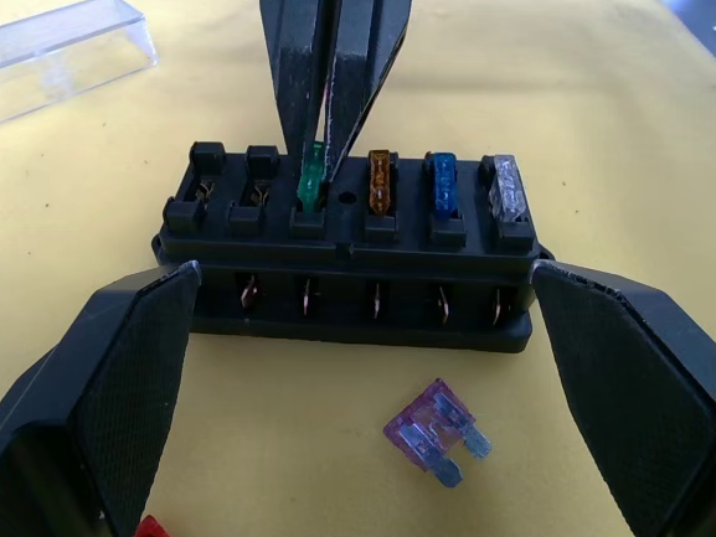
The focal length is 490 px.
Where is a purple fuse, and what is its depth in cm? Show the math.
Location: (434, 432)
Endpoints: (413, 462), (469, 411)
Span in pixels = sqrt((469 - 413)^2 + (462 - 411)^2) = 76 px
Real span: about 1.8 cm
Distance from the camera = focal length * real span / span in pixels = 490 * 1.8 / 76 = 11.6 cm
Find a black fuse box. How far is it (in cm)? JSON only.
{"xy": [344, 295], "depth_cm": 12.4}
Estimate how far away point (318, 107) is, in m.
0.120
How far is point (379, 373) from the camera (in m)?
0.124
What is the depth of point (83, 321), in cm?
7.0
